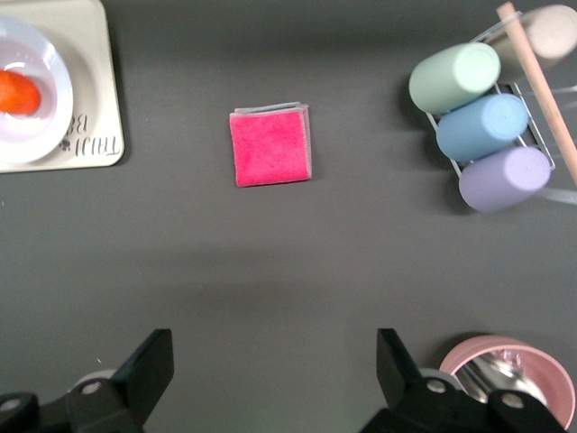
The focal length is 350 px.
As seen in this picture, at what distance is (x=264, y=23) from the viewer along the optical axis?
0.530 metres

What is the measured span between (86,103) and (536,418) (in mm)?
673

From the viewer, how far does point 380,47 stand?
522 millimetres

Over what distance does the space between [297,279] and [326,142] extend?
233 mm

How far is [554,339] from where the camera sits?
58.3 centimetres

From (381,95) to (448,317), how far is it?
1.258 feet

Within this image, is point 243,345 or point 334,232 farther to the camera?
point 243,345

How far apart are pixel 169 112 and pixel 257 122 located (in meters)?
0.150

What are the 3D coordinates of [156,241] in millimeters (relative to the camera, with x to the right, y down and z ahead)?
(-235, 41, 608)

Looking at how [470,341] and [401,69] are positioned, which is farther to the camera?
[470,341]

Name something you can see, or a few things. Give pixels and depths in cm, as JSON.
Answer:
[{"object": "tray", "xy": [95, 136], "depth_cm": 57.9}, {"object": "plate", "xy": [46, 136], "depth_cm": 56.8}]

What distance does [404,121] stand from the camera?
53.9cm

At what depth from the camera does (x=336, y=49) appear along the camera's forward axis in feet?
1.731

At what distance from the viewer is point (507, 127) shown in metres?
0.394

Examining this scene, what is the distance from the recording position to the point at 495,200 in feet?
1.440

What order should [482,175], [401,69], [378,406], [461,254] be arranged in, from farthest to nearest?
[378,406] > [461,254] > [401,69] > [482,175]

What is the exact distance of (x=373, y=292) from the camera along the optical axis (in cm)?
59.2

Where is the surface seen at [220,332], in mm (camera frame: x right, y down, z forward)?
(-128, 207, 629)
